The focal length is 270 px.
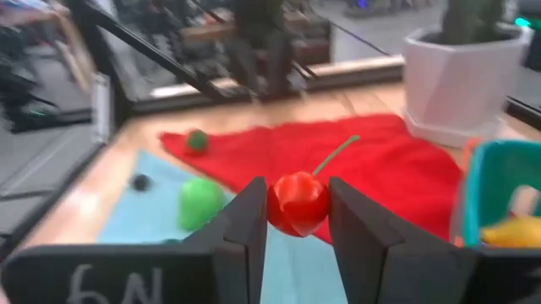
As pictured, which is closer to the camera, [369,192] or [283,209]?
[283,209]

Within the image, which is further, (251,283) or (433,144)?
(433,144)

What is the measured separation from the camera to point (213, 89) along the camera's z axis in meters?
0.62

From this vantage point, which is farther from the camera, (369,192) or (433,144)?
(433,144)

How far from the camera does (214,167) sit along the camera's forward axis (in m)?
0.42

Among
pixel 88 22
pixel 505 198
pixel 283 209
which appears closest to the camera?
pixel 283 209

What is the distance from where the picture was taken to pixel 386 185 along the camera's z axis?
33.9 centimetres

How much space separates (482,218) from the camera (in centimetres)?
25.6

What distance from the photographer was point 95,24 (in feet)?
1.77

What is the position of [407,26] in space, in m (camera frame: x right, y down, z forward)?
(2.294, -2.081, 4.565)

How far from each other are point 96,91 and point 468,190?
656 mm

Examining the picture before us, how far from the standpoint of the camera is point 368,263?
7.0 centimetres

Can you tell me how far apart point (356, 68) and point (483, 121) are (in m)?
0.35

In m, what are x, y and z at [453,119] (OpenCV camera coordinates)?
(0.250, -0.042, 0.371)

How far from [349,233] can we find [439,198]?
0.28 m

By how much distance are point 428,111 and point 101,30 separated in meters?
0.62

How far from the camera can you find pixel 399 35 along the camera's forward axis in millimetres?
4132

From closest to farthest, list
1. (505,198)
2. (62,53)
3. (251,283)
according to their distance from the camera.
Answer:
1. (251,283)
2. (505,198)
3. (62,53)

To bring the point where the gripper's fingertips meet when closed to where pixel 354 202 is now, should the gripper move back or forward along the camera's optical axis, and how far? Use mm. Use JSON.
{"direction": "back", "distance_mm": 25}

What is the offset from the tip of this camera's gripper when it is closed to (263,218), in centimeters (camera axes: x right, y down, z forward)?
(-1.3, 0.2, -2.5)

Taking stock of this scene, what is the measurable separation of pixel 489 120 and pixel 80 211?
1.886 ft

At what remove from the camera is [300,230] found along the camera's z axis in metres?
0.10

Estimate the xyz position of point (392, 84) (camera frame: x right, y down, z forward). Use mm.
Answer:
(272, -146, 607)

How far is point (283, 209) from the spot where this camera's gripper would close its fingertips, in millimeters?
17

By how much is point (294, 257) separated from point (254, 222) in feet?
0.72

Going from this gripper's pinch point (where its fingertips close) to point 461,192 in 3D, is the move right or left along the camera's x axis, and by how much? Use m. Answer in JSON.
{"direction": "right", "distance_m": 0.126}

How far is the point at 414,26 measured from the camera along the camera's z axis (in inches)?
179.23
